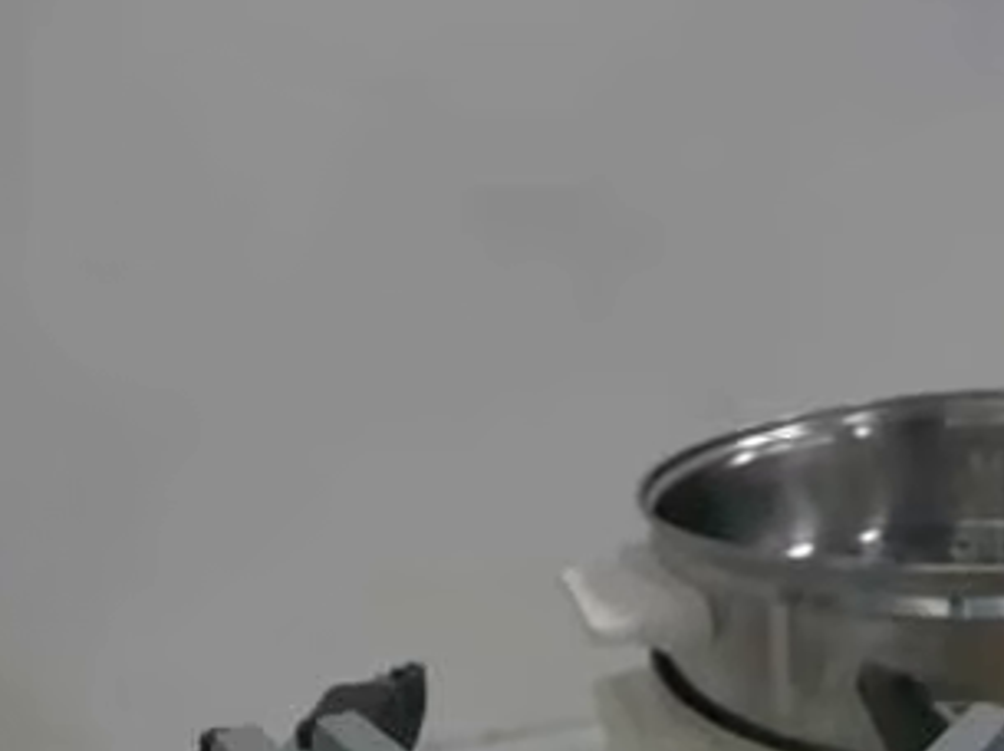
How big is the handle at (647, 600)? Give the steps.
Real size ≈ 4.1 cm
Edge pixels: (584, 625), (686, 586)
Size in the image = √((686 − 584)² + (625 − 586)²) = 109 px
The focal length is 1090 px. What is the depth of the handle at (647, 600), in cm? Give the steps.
Depth = focal length × real size / size in the image = 1090 × 4.1 / 109 = 41.0 cm
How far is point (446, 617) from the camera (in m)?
0.732
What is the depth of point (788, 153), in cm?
71.3
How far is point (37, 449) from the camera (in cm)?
66.2
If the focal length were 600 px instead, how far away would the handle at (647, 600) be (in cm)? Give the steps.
Depth = focal length × real size / size in the image = 600 × 4.1 / 109 = 22.6 cm
